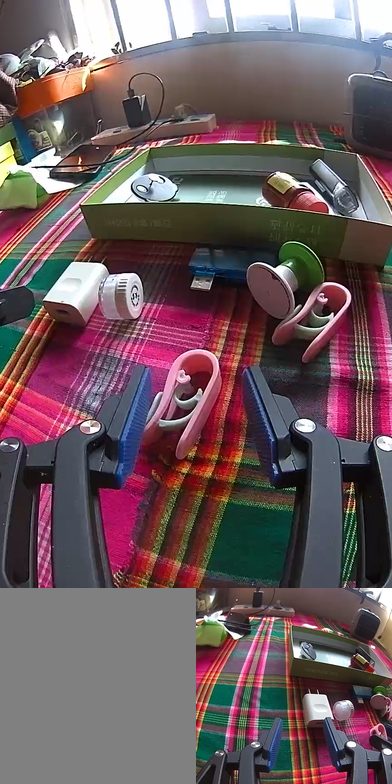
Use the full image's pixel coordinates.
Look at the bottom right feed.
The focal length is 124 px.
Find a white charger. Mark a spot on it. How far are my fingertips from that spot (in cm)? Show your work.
Where the fingertips would meet: pixel (301, 720), depth ≈ 13.1 cm
White charger: pixel (316, 710), depth ≈ 14.6 cm
Forward = object depth - fingertip depth = 14.6 - 13.1 = 1.5 cm
Right of the fingertips ≈ 1.8 cm
Down from the fingertips ≈ -0.9 cm
Total distance = √(forward² + right² + down²) = √(1.5² + 1.8² + (-0.9)²) = 2.5 cm
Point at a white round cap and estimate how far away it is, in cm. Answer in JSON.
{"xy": [343, 709], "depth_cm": 15.2}
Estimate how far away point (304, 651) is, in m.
0.219
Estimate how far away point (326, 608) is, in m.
0.534
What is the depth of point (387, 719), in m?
0.187
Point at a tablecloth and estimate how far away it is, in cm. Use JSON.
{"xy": [222, 693], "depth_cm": 15.0}
